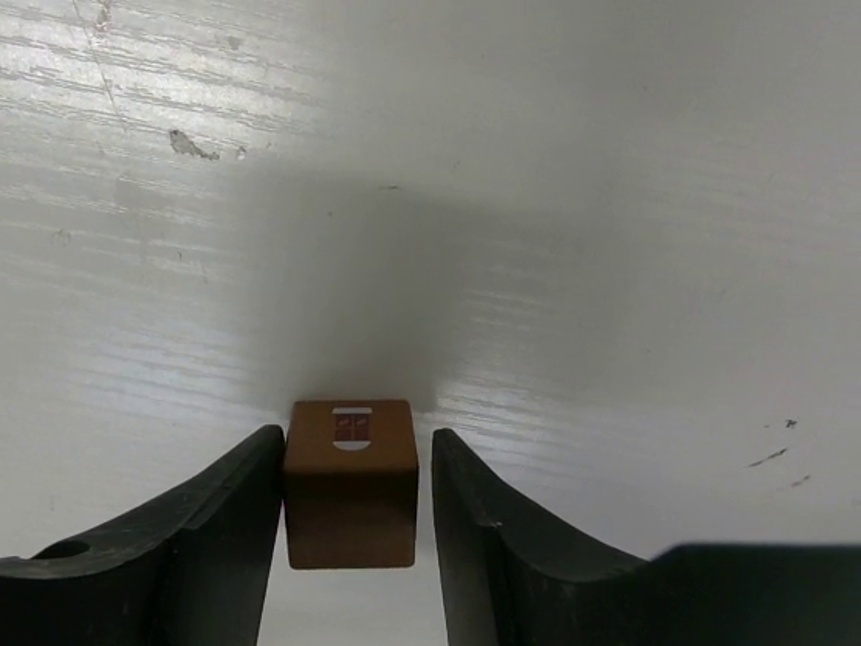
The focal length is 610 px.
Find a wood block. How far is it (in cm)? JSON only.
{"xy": [350, 467], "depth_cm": 13.0}
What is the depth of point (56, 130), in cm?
12.5
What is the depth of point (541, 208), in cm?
13.6
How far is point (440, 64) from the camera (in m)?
0.122
